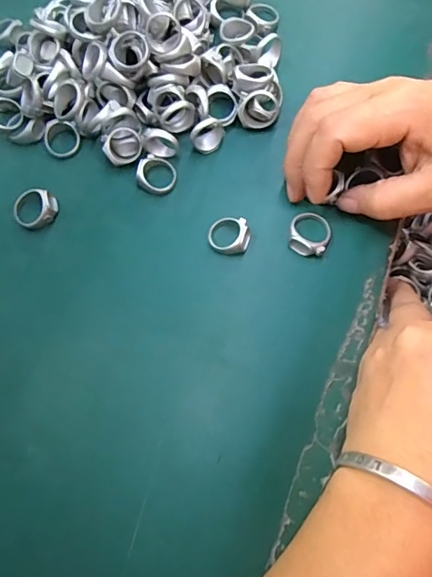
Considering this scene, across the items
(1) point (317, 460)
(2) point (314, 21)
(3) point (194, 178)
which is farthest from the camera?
(2) point (314, 21)

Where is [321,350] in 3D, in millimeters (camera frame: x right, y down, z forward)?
(59, 35, 257)

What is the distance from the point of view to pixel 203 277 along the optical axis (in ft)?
0.884

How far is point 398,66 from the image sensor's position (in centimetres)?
31.4

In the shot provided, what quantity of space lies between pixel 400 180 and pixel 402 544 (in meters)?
0.173

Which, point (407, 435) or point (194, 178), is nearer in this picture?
point (407, 435)

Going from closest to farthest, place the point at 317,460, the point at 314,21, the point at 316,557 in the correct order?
the point at 316,557, the point at 317,460, the point at 314,21

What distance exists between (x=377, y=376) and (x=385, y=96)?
0.139 meters

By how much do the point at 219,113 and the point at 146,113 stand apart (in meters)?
0.048

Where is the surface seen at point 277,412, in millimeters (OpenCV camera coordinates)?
(33, 67, 249)

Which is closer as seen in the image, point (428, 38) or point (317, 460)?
point (317, 460)

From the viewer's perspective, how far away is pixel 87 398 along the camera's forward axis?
0.257 metres

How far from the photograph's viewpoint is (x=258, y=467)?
0.242 metres

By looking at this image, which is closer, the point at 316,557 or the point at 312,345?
the point at 316,557

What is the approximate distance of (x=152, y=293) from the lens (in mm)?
270

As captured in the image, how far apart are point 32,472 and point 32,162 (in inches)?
7.44

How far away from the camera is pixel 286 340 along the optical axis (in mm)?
259

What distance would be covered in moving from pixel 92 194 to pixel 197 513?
7.69 inches

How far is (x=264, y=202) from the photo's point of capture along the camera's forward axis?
0.285 metres

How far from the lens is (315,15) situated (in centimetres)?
32.9

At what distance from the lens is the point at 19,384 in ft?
0.856

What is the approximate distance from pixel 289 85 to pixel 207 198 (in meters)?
0.101

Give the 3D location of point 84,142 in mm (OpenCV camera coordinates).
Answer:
(-87, -97, 305)
